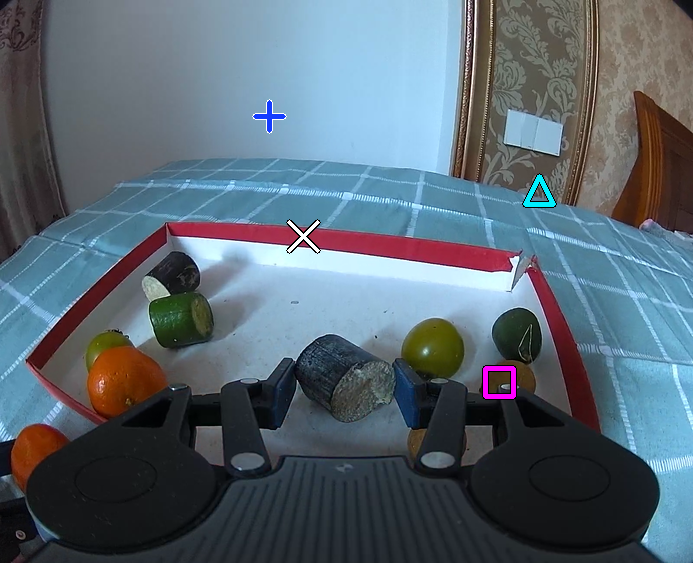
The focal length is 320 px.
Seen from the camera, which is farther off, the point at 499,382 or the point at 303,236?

point at 303,236

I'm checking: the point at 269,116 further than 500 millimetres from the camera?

Yes

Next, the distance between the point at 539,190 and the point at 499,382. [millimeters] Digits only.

779

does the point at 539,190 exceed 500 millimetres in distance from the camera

Yes

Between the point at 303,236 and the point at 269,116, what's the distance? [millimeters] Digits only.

625

